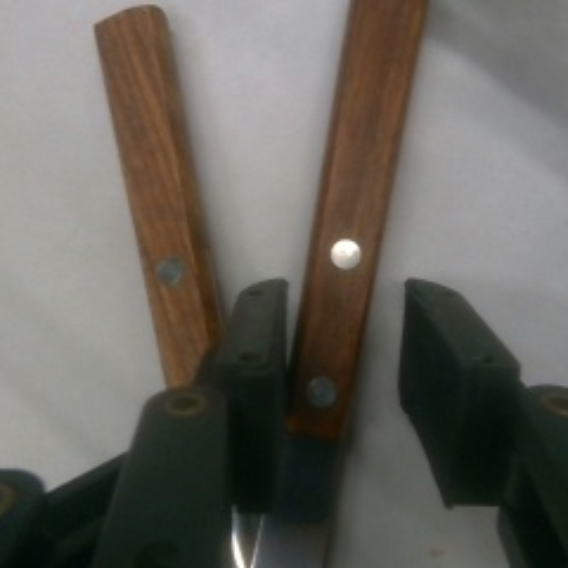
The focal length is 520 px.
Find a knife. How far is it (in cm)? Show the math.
Position in the image: (339, 313)
Endpoints: (305, 277), (370, 289)
Size in the image = sqrt((370 - 305)^2 + (289 - 277)^2) = 66 px
Actual size ≈ 1.3 cm
Distance = focal length * actual size / size in the image = 520 * 1.3 / 66 = 10.2 cm
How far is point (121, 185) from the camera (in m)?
0.124
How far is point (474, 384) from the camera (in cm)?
6.7
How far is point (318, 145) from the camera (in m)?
0.116
